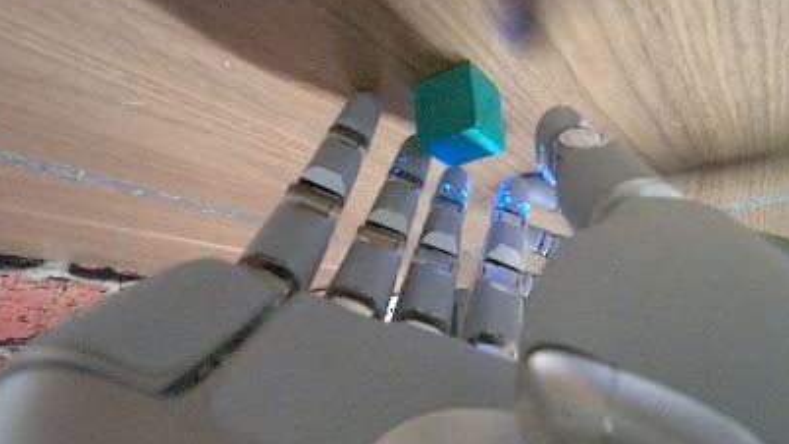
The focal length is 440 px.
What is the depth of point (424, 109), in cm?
16.7
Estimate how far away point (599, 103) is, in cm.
19.3
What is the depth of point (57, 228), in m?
0.339
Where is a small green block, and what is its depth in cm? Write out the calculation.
Pixel: (458, 107)
Edge pixels: (416, 126), (500, 103)
Apparent span = √((500 - 416)² + (126 - 103)²) = 87 px
Physical span ≈ 3.4 cm
Depth = focal length × physical span / apparent span = 440 × 3.4 / 87 = 17.2 cm
